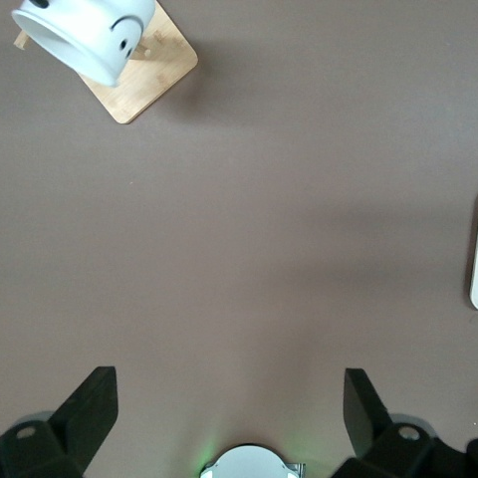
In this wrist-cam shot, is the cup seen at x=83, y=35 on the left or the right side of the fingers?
Left.
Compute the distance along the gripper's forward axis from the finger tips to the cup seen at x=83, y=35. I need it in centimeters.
17 cm.
